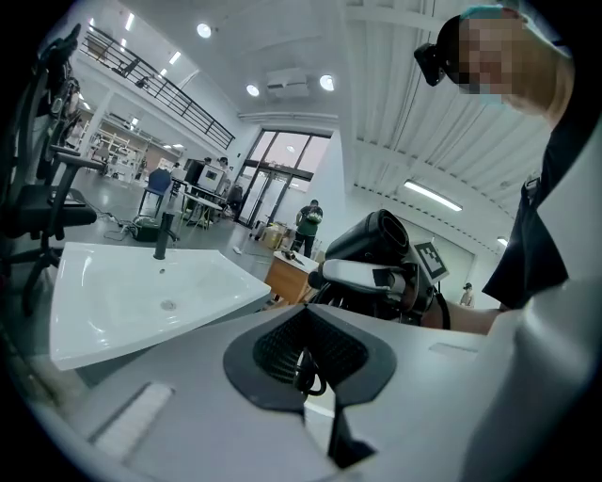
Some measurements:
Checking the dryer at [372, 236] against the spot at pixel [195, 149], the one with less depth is the dryer at [372, 236].
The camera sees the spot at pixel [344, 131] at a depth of 176 centimetres.
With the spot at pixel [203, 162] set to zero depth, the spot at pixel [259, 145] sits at 277 centimetres.
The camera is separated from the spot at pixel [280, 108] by 413 centimetres.
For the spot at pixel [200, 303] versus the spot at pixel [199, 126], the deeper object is the spot at pixel [199, 126].
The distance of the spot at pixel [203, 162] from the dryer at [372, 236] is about 333 centimetres.
